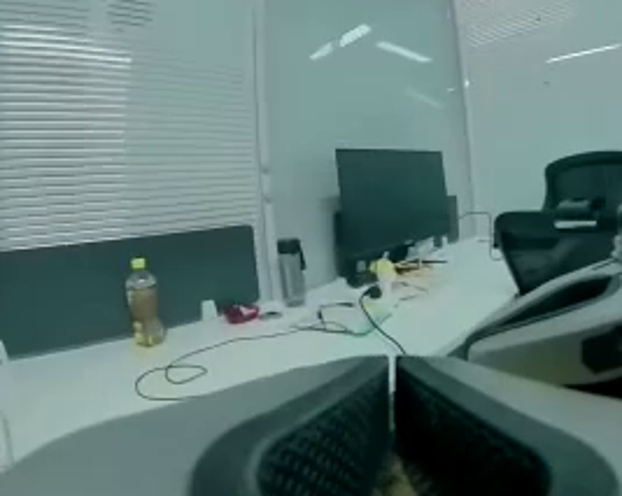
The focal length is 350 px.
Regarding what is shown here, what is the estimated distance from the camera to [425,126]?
1551 millimetres

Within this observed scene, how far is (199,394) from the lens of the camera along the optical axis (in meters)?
0.645

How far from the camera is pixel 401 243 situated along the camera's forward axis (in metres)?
1.270

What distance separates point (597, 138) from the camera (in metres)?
1.200

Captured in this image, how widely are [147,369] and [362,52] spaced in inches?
51.88

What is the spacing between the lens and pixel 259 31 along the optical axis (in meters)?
1.031

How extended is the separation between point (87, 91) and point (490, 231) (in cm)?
185.6

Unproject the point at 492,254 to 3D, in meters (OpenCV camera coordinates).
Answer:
(0.765, 0.051, 1.373)

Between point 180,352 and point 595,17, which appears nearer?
point 180,352

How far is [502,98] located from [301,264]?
1.401 meters

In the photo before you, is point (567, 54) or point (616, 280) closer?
point (616, 280)

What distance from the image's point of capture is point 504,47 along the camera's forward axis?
1459 millimetres

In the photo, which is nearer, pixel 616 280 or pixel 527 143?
pixel 616 280

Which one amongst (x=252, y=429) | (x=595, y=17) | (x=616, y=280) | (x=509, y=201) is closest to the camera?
(x=252, y=429)

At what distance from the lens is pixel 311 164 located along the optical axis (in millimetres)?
1205

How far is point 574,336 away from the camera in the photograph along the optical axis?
0.131 m

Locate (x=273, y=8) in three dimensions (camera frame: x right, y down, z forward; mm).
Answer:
(-162, -820, 1054)

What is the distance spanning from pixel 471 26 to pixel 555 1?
50.8 centimetres

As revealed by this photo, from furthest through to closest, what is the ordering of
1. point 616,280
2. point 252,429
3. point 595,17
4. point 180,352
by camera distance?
point 595,17, point 180,352, point 616,280, point 252,429

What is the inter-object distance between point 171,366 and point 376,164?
87.1 centimetres

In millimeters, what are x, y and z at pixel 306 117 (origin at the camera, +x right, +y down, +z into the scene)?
(-27, -453, 1179)

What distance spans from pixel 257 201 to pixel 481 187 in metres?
1.304

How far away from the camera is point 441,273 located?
3.948ft
